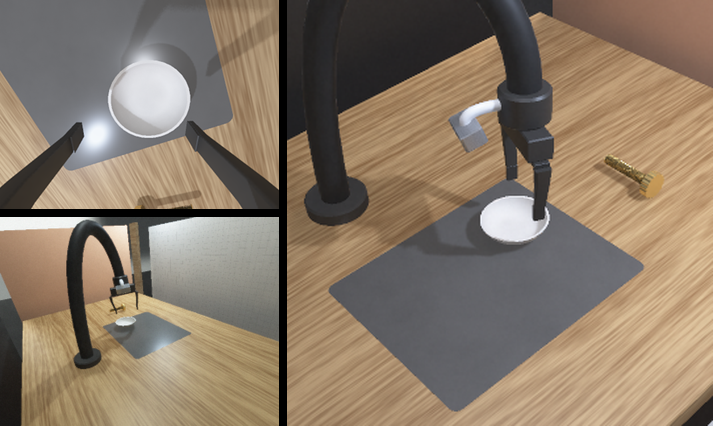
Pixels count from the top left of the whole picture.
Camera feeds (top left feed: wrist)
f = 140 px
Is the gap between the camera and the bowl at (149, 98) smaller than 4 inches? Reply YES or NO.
NO
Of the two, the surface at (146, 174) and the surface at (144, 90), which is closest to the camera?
Looks like the surface at (144, 90).
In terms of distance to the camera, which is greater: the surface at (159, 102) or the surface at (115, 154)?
The surface at (115, 154) lies farther out.
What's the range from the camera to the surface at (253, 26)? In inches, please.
It's roughly 5.9 inches from the lens.
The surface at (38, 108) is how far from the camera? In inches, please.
About 7.4 inches from the camera.
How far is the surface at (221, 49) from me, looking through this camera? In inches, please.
Looks like 6.2 inches.
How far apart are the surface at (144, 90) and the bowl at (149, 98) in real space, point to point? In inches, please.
Around 0.5 inches.
